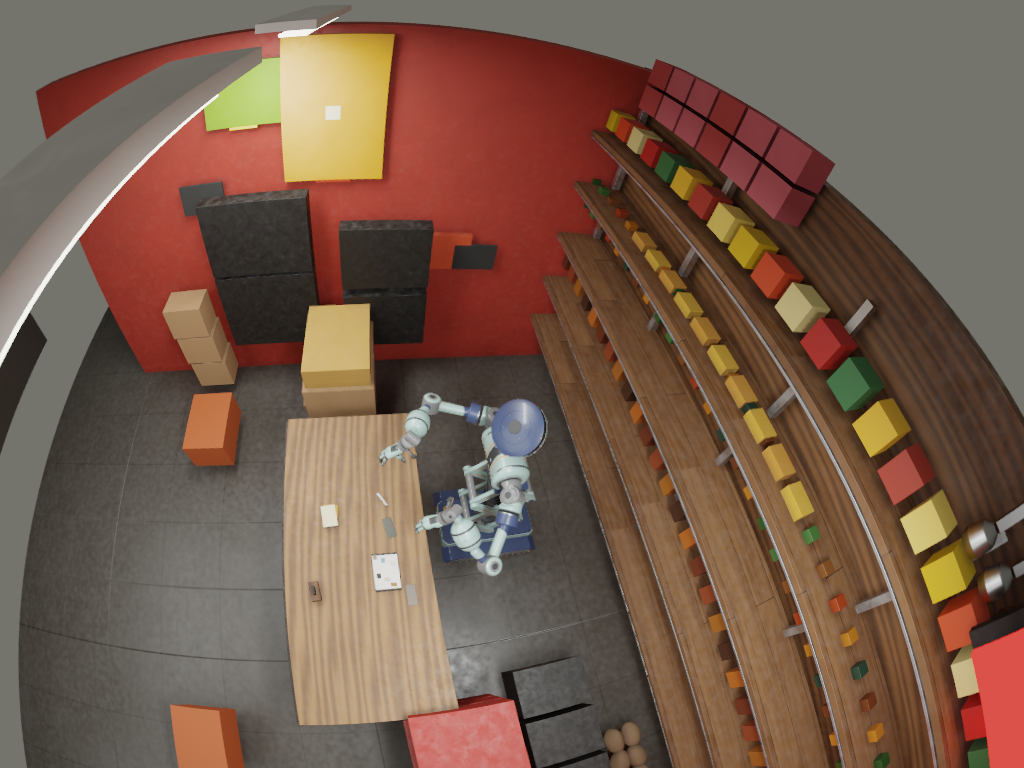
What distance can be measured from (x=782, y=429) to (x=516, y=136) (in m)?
2.238

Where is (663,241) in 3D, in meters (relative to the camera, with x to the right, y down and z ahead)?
(0.939, -0.884, 2.453)

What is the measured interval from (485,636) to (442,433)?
1619 mm

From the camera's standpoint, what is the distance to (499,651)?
2463 millimetres

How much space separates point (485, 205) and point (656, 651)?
3.078 m

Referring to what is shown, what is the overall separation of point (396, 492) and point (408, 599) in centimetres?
59.0

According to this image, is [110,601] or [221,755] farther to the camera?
[110,601]

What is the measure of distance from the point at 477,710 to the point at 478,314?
291.0 cm

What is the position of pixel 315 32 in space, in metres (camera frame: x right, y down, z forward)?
(-1.038, -1.857, 1.563)

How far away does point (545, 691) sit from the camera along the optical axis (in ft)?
6.215

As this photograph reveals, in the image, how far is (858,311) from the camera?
120.2cm

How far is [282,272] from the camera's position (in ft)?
8.135

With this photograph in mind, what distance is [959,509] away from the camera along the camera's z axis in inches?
32.82

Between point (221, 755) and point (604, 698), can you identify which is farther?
point (604, 698)

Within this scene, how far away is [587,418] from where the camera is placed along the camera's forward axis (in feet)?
10.273

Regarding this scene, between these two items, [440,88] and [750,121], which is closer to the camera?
[750,121]

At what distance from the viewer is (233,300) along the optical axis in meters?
2.521

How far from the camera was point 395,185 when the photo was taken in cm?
248.1

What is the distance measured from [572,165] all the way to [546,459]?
2268 millimetres

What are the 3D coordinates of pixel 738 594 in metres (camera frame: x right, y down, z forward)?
(1.012, 0.941, 1.577)

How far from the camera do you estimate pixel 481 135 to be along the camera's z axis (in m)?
2.337

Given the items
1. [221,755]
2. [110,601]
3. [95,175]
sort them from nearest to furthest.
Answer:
1. [95,175]
2. [221,755]
3. [110,601]

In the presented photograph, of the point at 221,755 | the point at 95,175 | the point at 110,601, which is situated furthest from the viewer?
the point at 110,601
